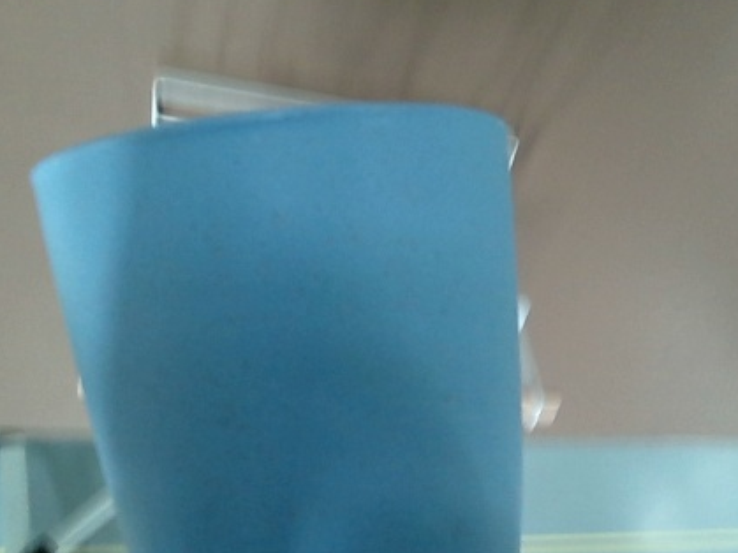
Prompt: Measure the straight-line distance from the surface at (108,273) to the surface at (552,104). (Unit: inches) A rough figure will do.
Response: It's about 16 in.

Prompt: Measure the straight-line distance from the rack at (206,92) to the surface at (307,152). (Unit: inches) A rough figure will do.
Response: It's about 14 in.

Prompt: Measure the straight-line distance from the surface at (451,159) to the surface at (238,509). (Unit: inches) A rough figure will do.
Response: It's about 2 in.

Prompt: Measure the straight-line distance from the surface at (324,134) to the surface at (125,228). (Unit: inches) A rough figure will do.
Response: It's about 1 in.

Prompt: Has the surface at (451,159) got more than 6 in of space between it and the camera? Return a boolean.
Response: False

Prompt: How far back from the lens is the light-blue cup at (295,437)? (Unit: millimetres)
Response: It's roughly 88 mm from the lens.

